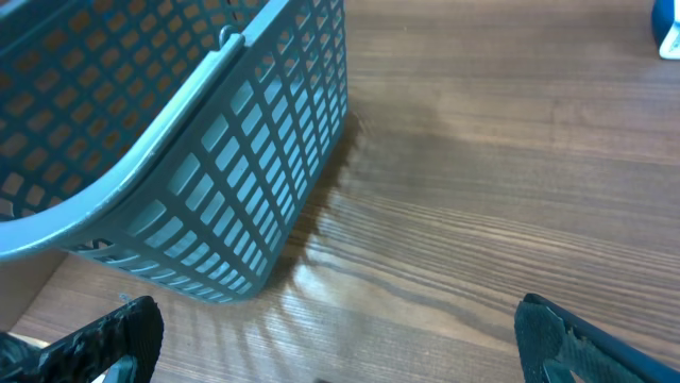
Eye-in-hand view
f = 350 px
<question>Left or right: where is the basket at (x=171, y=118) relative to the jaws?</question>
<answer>Left.</answer>
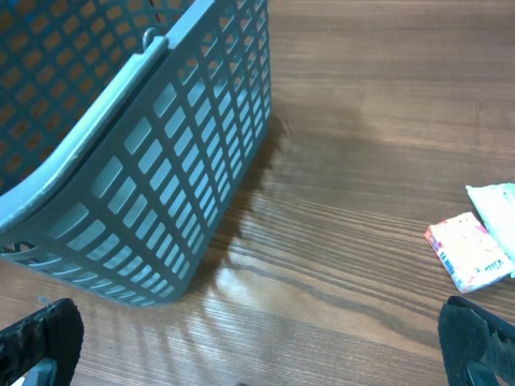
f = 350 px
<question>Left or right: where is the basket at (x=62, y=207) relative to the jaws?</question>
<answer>Left.</answer>
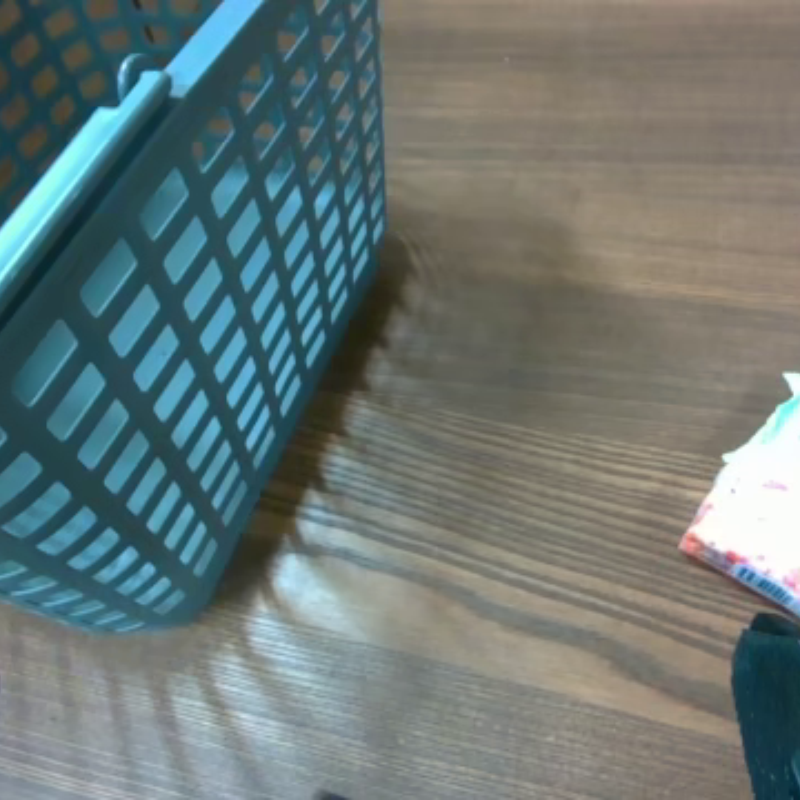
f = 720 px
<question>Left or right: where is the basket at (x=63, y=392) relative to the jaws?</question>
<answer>Left.</answer>
